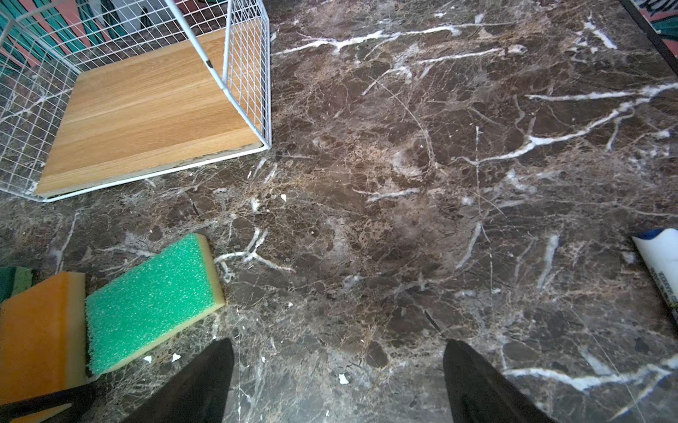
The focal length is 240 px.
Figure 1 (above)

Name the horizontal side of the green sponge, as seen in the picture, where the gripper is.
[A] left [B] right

B

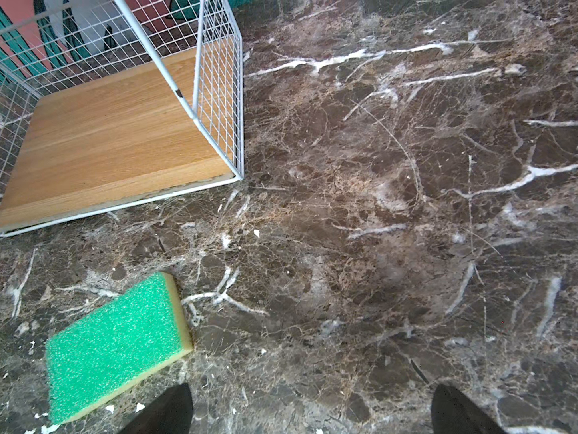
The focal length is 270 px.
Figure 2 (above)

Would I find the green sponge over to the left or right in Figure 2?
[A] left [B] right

A

